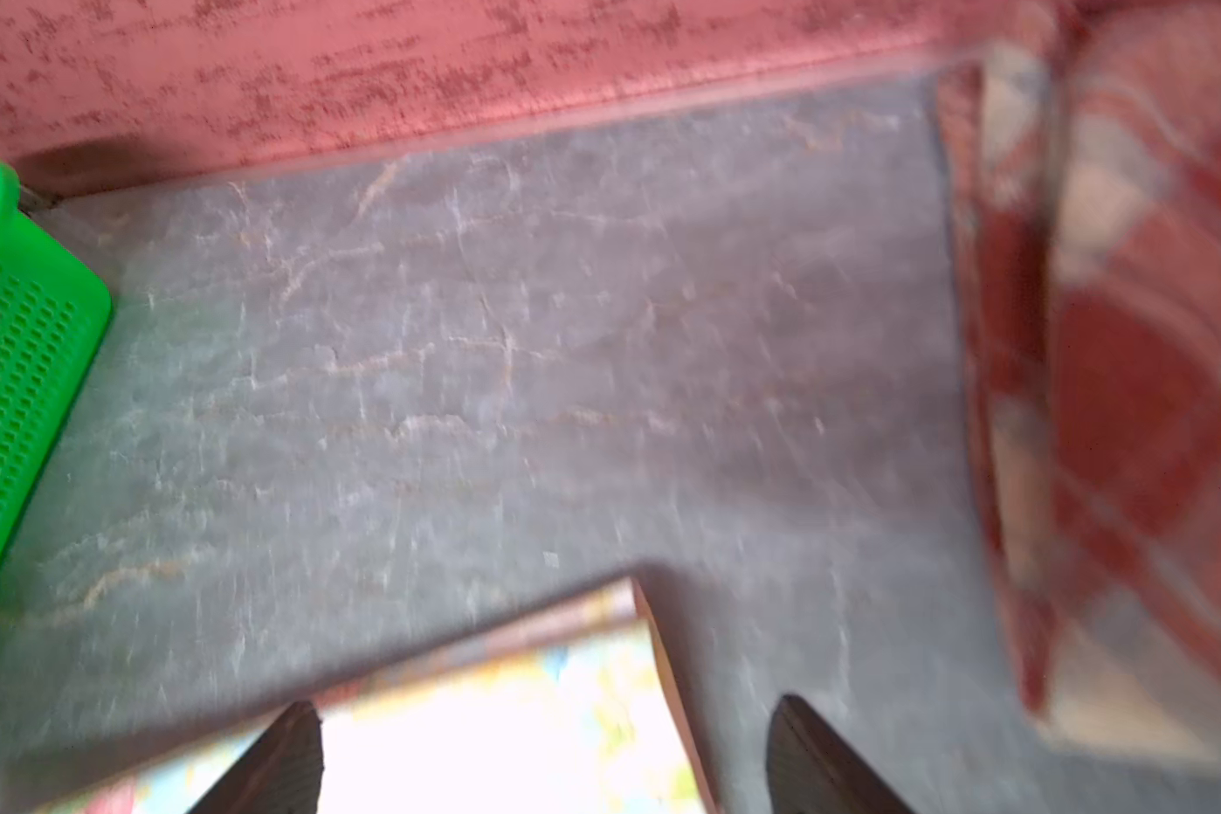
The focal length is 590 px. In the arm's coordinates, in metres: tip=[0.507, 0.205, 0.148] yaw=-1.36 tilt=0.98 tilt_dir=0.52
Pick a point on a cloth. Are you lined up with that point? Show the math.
Cloth: at (1167, 143)
Where the gripper would land, going straight down: (675, 719)
Gap right in the picture ≈ 0.156 m
Gap up in the picture ≈ 0.131 m
Picture right, in the arm's axes = (cos(yaw), sin(yaw)) = (cos(-1.36), sin(-1.36)) = (0.209, -0.978)
Picture up, in the arm's axes = (-sin(yaw), cos(yaw)) = (0.978, 0.209)
Move = gap right × picture right + gap up × picture up = 0.156 × (0.209, -0.978) + 0.131 × (0.978, 0.209) = (0.161, -0.125) m
Goal = tip + move = (0.507, 0.205) + (0.161, -0.125) = (0.668, 0.080) m
Distance to move = √(0.161² + (-0.125)²) = 0.204 m
Lined up (within 0.02 m)? 0.204 ≥ 0.02, so no
